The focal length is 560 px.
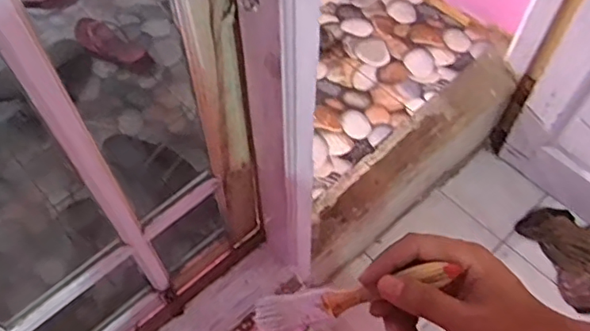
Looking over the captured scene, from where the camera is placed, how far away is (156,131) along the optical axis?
1.45 m

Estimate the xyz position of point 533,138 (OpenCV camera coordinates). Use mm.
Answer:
(656, -77, 1590)

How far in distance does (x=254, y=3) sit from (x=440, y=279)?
0.29m

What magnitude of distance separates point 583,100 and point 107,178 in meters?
1.21

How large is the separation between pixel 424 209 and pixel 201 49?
123.1 centimetres

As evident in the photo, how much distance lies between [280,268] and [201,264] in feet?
0.46

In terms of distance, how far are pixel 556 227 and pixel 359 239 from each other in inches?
23.34

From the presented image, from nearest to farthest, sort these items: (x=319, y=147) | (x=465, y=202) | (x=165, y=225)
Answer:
(x=165, y=225)
(x=319, y=147)
(x=465, y=202)

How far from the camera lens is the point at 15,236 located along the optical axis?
1.28 metres

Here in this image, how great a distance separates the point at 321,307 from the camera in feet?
1.41

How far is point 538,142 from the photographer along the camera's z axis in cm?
158.5

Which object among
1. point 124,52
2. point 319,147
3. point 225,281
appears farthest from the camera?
point 124,52

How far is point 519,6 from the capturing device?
1.54 m

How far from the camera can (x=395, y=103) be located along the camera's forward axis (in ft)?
4.75

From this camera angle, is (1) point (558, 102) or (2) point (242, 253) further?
(1) point (558, 102)

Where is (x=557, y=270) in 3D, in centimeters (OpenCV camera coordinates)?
(70.4, 28.0, 156.6)

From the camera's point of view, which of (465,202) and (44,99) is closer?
(44,99)

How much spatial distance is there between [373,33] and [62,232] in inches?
38.16

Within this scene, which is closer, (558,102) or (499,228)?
(558,102)

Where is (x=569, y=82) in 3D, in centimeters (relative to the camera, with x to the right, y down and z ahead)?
(66.8, -20.3, 140.1)

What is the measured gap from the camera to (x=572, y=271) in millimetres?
1538

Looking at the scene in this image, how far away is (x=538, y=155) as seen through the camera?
5.287 ft

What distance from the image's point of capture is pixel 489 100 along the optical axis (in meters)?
1.53
